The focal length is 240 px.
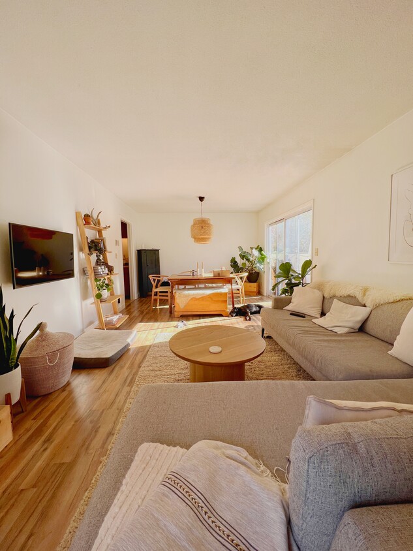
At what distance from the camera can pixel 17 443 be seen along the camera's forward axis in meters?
1.53

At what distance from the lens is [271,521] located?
578mm

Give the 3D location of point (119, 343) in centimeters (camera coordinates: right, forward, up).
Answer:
(-111, 298, -86)

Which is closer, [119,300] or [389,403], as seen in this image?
[389,403]

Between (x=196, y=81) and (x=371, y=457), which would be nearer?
(x=371, y=457)

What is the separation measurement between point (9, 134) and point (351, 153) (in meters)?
3.68

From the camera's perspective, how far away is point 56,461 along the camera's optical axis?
1393 mm

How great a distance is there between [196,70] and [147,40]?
0.36 m

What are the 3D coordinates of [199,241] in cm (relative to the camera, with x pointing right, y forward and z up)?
(-16, 511, 73)

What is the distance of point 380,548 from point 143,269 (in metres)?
6.57

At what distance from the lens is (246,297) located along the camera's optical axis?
6383mm

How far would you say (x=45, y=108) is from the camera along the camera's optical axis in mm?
1990

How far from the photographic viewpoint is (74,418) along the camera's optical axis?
68.7 inches

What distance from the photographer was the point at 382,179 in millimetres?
2498

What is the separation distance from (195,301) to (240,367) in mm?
2781

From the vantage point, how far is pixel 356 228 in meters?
2.91

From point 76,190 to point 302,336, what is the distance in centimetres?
340

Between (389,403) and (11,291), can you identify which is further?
(11,291)

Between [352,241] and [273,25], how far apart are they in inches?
95.8

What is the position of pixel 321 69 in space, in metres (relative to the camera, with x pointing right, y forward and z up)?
(0.79, 1.62, 1.42)

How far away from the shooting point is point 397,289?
2.38 meters

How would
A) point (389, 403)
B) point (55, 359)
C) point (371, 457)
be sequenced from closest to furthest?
point (371, 457) → point (389, 403) → point (55, 359)

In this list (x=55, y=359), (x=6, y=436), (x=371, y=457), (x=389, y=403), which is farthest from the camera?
(x=55, y=359)
